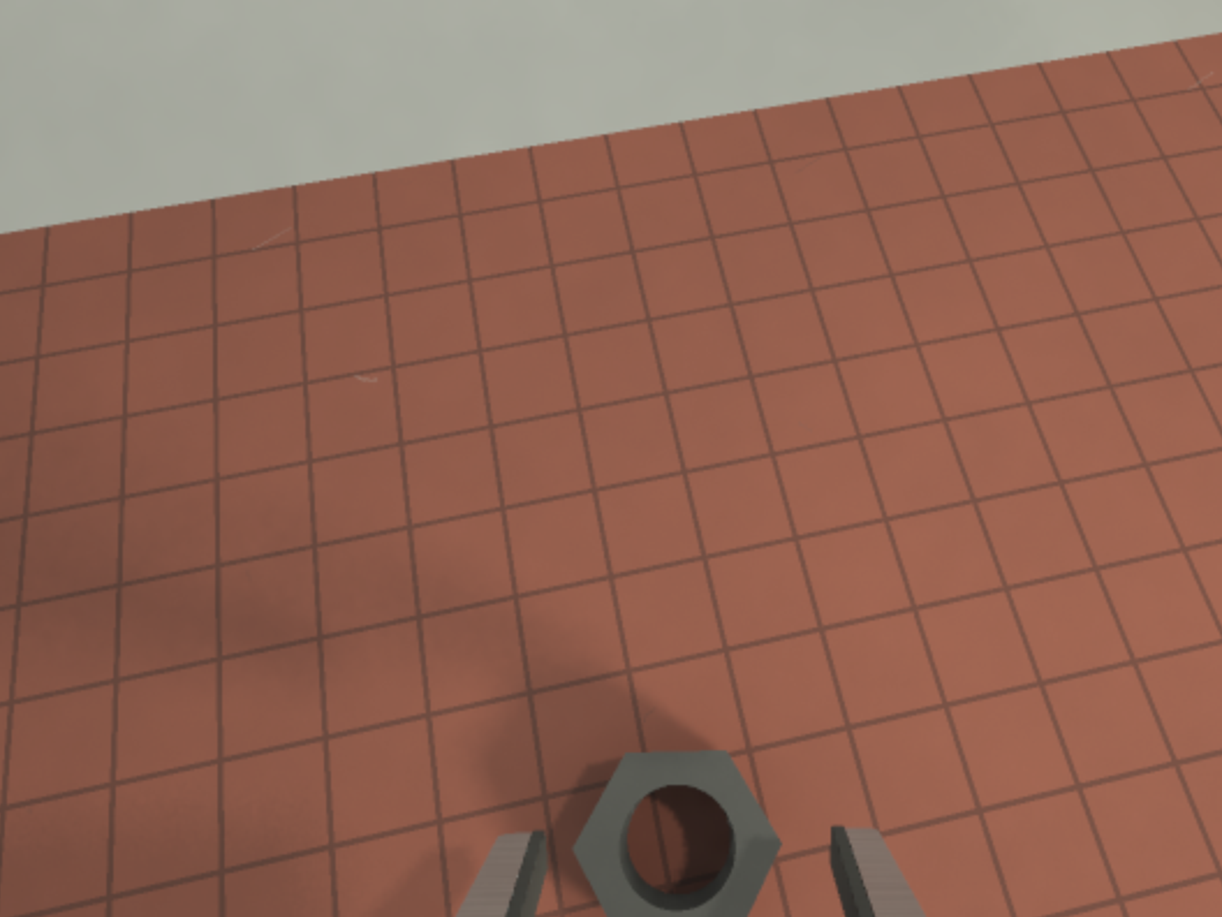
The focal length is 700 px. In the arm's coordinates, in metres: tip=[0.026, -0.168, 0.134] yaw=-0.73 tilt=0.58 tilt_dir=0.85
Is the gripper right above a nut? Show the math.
Nut: at (656, 906)
Going straight down, the gripper lands at: (689, 827)
Error right in the image ≈ -0.006 m
Error up in the image ≈ -0.014 m
Image right, in the arm's axes = (cos(yaw), sin(yaw)) = (cos(-0.73), sin(-0.73)) = (0.745, -0.667)
Image up, in the arm's axes = (-sin(yaw), cos(yaw)) = (0.667, 0.745)
Move = error right × image right + error up × image up = -0.006 × (0.745, -0.667) + (-0.014) × (0.667, 0.745) = (-0.014, -0.006) m
Goal = tip + move = (0.026, -0.168) + (-0.014, -0.006) = (0.012, -0.174) m
Length of the move = √((-0.014)² + (-0.006)²) = 0.015 m
Lined up (within 0.02 m)? 0.015 < 0.02, so yes
